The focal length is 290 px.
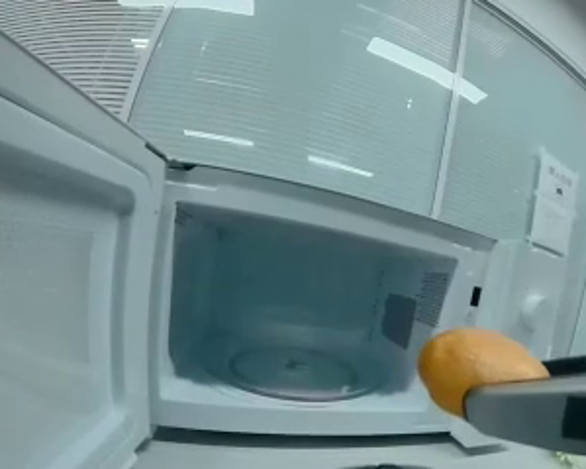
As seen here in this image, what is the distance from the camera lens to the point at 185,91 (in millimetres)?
979

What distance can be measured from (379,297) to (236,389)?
30.0 cm

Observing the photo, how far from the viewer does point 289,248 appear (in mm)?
532

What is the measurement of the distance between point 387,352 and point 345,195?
265 millimetres

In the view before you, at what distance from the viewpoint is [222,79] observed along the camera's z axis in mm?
991

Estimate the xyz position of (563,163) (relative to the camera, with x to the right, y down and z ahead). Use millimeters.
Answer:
(1291, -458, 1135)

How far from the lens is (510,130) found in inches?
43.23

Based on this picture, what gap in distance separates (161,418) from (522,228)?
140.9 centimetres

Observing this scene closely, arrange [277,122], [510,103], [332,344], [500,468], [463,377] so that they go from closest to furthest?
[463,377] → [500,468] → [332,344] → [277,122] → [510,103]

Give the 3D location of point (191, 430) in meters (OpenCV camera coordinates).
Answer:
(-0.119, 0.194, 0.269)

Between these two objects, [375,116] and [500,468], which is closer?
[500,468]

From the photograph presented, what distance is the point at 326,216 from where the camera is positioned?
0.271 metres

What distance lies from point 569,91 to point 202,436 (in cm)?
208.0

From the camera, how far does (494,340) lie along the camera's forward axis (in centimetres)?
13.7

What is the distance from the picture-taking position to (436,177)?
1.033 meters

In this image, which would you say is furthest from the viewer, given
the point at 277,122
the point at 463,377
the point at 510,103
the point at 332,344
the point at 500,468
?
the point at 510,103

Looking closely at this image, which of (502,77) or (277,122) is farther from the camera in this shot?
(502,77)

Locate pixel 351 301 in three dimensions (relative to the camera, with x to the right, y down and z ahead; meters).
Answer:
(0.106, 0.121, 0.531)

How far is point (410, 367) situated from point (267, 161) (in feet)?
2.615

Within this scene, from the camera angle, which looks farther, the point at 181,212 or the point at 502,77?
the point at 502,77

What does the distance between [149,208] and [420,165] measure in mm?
997

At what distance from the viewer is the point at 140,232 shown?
0.737 ft

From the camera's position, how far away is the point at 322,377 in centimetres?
34.1
